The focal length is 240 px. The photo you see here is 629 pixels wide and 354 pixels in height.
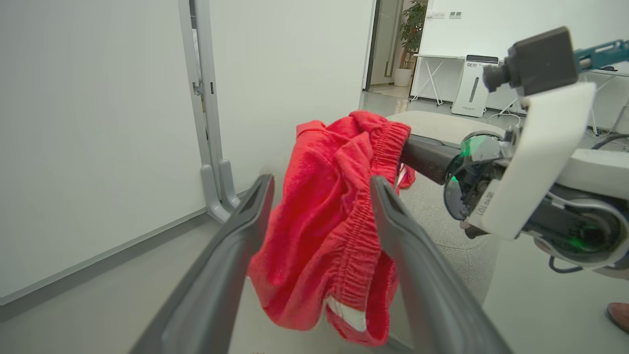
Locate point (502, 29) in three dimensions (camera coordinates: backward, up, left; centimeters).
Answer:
(-292.8, 176.9, -235.5)

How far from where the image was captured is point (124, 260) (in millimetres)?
700

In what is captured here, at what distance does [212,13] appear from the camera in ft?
2.182

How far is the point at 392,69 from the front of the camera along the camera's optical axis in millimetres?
5066

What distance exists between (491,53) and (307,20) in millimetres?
3329

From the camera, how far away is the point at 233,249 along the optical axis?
0.074m

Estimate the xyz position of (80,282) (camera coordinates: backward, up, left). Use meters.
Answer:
(-0.617, -0.307, 0.638)

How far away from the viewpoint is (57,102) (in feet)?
1.552

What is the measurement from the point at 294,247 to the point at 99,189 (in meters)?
0.682

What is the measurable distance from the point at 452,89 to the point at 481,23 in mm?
897

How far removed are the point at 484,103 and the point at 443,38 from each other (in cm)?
123.5

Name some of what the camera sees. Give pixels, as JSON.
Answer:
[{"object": "garment", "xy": [334, 230]}, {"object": "shoe", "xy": [618, 314]}]

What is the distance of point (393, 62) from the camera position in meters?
5.008

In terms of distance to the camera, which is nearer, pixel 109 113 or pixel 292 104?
pixel 109 113

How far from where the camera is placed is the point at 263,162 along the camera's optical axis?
3.215 ft

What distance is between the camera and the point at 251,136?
90.6 cm

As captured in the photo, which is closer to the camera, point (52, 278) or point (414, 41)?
point (52, 278)

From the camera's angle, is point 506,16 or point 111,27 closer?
point 111,27
